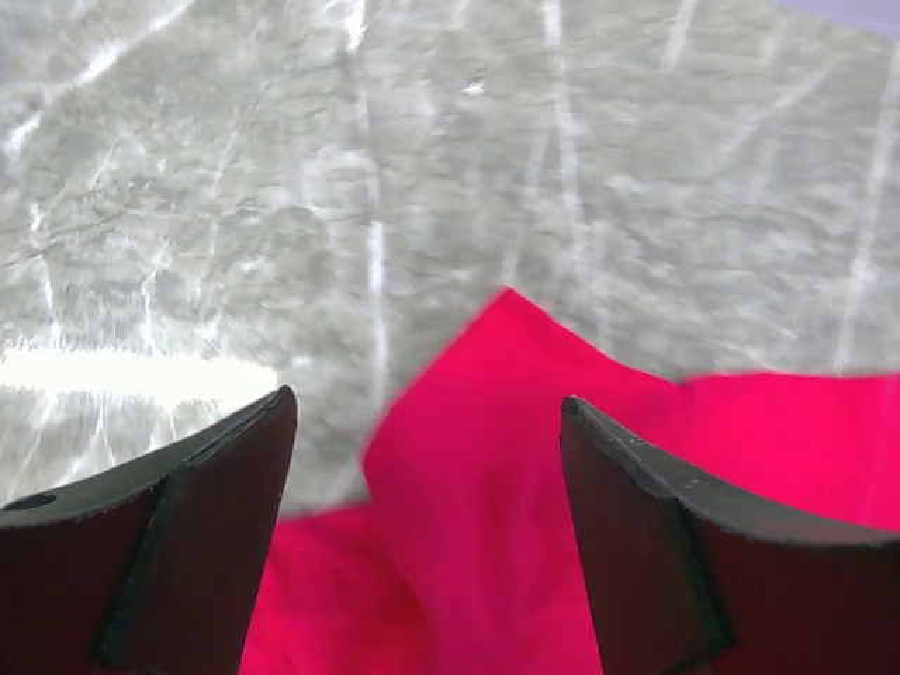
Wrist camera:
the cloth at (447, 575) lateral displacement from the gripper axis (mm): 6 to the right
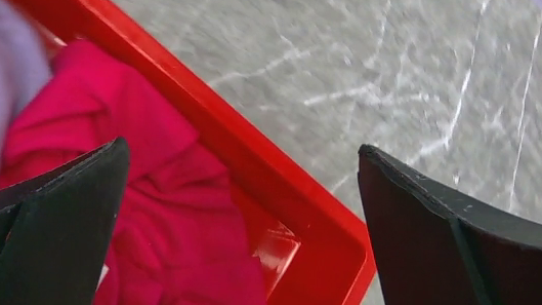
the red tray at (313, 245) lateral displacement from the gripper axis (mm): 50 to the right
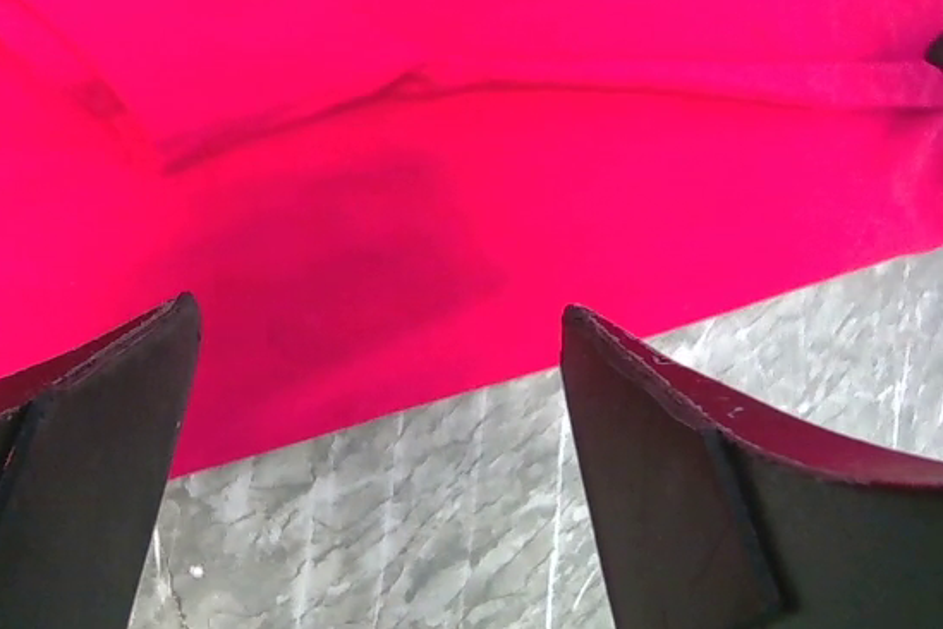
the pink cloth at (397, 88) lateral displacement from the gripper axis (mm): 2 to the right
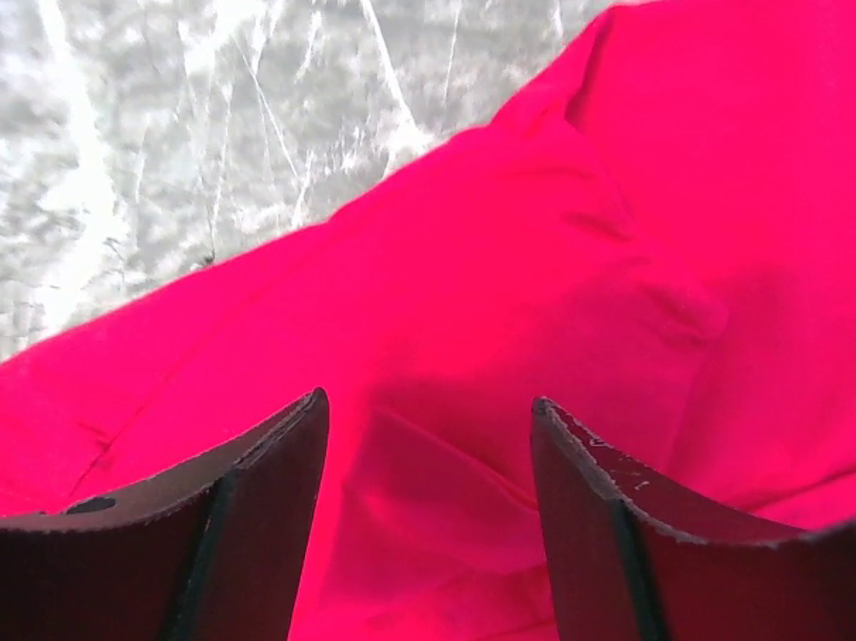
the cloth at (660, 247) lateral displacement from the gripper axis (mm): 79 to the right
